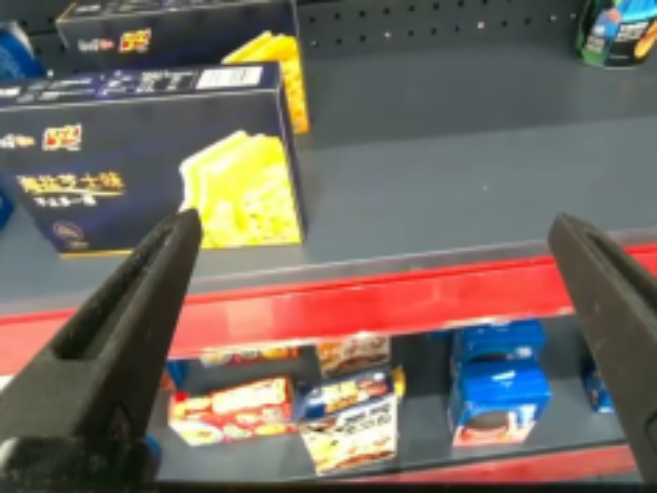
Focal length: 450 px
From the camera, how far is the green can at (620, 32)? Its depth is about 0.352 m.
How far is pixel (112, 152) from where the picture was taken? About 0.216 m.
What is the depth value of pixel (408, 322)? 0.258 m, roughly.
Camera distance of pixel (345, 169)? I'd estimate 0.308 m.
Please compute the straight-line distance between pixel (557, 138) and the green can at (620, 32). roughly 0.123 m
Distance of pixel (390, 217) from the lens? Roughly 0.273 m from the viewpoint.
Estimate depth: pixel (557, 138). The depth is 0.315 m.
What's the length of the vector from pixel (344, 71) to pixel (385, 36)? Around 0.056 m.
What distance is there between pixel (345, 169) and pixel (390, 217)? That's roughly 0.055 m.
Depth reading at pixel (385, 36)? It's 0.414 m away.
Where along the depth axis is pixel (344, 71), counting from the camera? Around 0.400 m.
